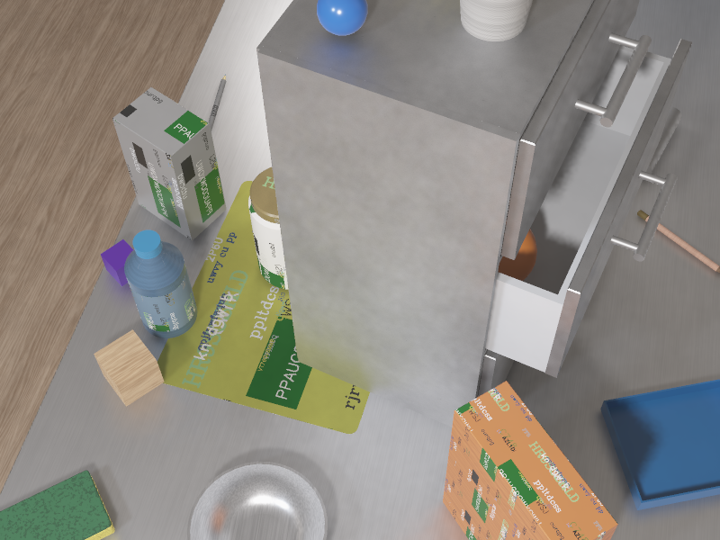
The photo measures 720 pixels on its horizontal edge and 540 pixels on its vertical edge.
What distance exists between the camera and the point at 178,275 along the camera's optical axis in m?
1.16

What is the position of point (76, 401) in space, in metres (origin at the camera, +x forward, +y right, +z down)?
(1.193, -0.324, 0.151)

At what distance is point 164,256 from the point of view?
1.15 meters

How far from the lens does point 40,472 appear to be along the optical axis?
45.07 inches

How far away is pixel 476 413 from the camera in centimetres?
93.7

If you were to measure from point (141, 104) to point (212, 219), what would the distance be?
0.18 meters

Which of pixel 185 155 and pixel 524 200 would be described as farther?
pixel 185 155

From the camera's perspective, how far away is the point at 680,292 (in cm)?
126.3

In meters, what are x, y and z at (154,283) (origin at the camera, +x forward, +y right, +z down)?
(1.149, -0.226, 0.014)

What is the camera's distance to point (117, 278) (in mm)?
1274

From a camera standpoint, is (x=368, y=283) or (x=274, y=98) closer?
(x=274, y=98)

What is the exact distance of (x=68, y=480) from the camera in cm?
111.3

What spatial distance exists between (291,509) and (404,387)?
7.04 inches

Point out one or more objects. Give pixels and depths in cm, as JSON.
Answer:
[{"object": "box", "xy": [171, 162], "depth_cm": 119.4}, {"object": "bottle", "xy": [160, 286], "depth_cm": 115.2}, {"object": "pen", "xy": [217, 102], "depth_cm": 144.4}, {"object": "block", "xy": [117, 260], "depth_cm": 126.2}]

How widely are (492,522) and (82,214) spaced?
168.4cm

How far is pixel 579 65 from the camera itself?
0.83m

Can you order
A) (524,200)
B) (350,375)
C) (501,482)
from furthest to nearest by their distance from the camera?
(350,375) > (501,482) > (524,200)

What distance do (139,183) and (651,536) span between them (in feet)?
2.39
